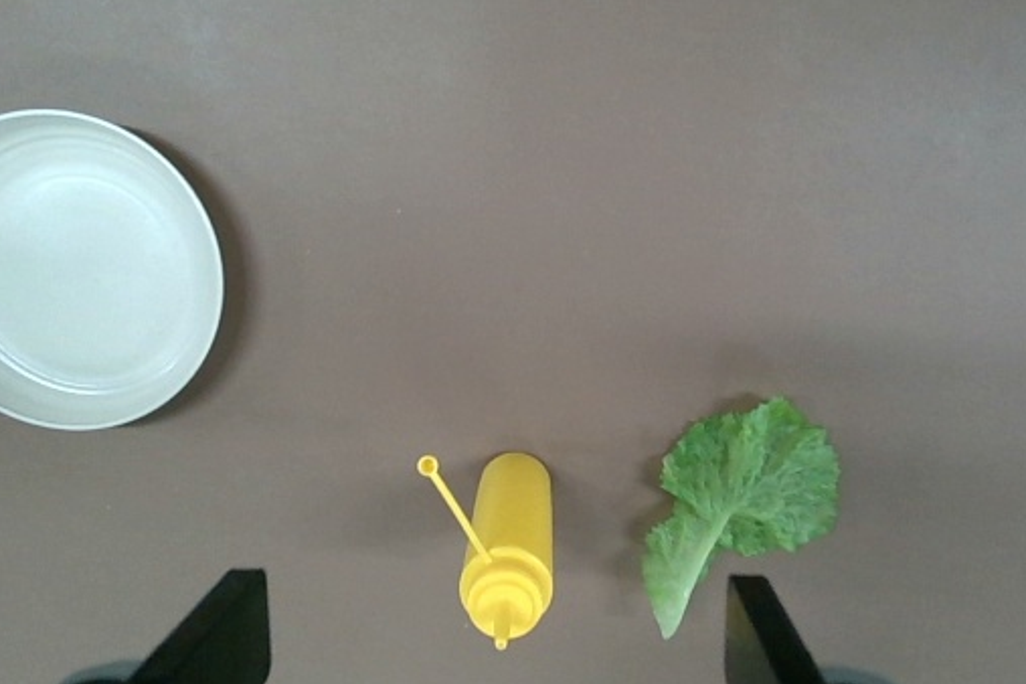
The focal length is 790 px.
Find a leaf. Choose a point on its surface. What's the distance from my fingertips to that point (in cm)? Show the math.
Where the fingertips would meet: at (503, 592), depth ≈ 16.4 cm
Leaf: at (749, 476), depth ≈ 50.7 cm
Ahead = object depth - fingertip depth = 50.7 - 16.4 = 34.3 cm
Right of the fingertips ≈ 13.7 cm
Down from the fingertips ≈ 5.0 cm
Distance = √(ahead² + right² + down²) = √(34.3² + 13.7² + 5.0²) = 37.3 cm
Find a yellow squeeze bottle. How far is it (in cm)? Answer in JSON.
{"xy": [506, 575], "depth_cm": 38.3}
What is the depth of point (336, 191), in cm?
49.3
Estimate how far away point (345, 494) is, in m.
0.530
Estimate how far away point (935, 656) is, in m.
0.558
